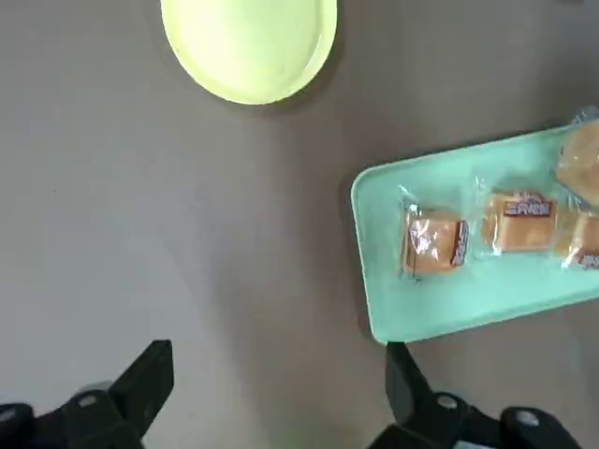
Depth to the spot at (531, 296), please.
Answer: 21.2 inches
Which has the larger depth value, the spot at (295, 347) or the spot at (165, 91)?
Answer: the spot at (295, 347)
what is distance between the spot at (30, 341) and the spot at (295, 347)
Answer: 14.2 inches
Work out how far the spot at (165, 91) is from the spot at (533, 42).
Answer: 17.5 inches
